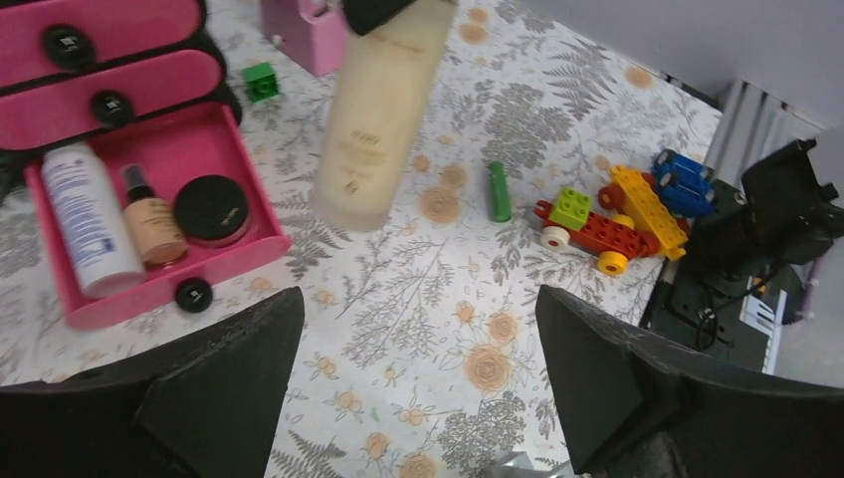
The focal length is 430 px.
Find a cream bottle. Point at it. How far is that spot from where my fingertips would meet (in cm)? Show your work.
Where the fingertips would meet: pixel (417, 297), depth ≈ 14.9 cm
Cream bottle: pixel (391, 62), depth ≈ 17.4 cm
Ahead = object depth - fingertip depth = 17.4 - 14.9 = 2.5 cm
Right of the fingertips ≈ -1.1 cm
Down from the fingertips ≈ -9.3 cm
Total distance = sqrt(ahead^2 + right^2 + down^2) = sqrt(2.5^2 + (-1.1)^2 + (-9.3)^2) = 9.7 cm
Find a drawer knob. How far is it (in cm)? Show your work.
Location: (69, 47)
Edge pixels: (49, 57), (87, 38)
Span in the image = sqrt((87 - 49)^2 + (57 - 38)^2) = 42 px
Real span ≈ 2.7 cm
Depth = focal length * real span / span in the image = 430 * 2.7 / 42 = 27.6 cm
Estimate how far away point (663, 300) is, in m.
0.441
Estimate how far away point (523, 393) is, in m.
0.383
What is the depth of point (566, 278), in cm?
44.0
